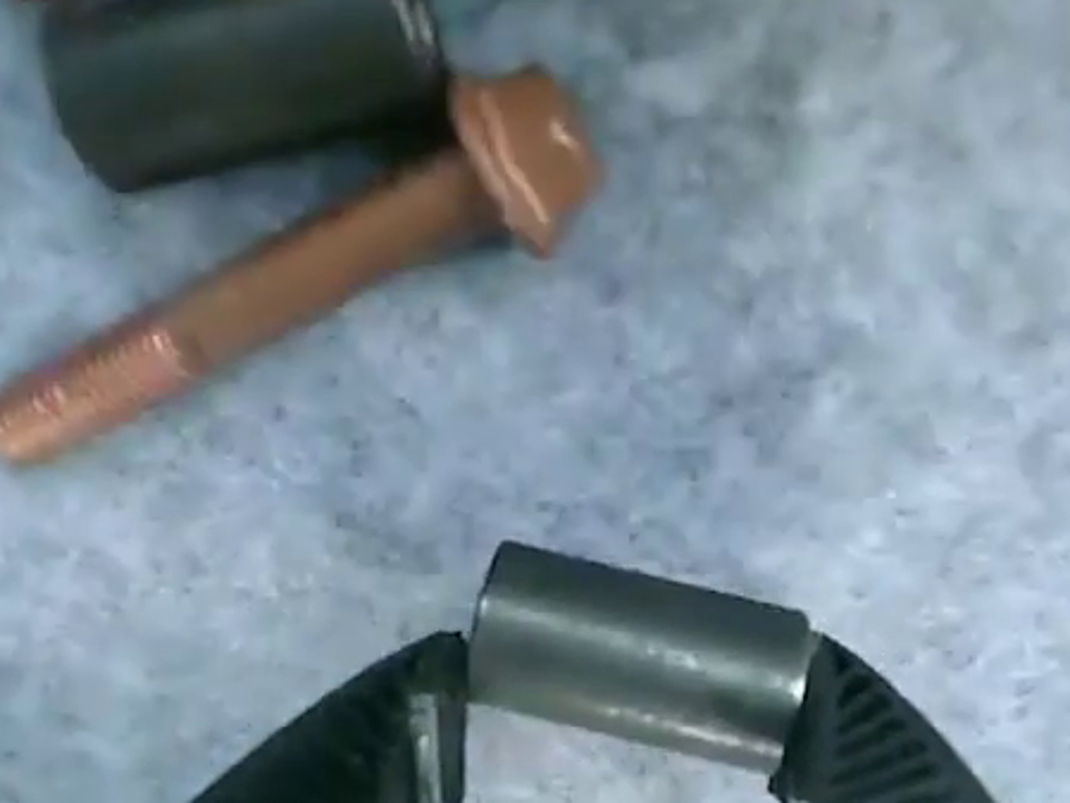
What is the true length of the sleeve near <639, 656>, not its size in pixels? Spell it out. Three centimetres.
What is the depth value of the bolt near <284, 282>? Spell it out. Eleven centimetres.
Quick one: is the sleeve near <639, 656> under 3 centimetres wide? Yes.
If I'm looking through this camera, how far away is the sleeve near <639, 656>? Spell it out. Eleven centimetres.
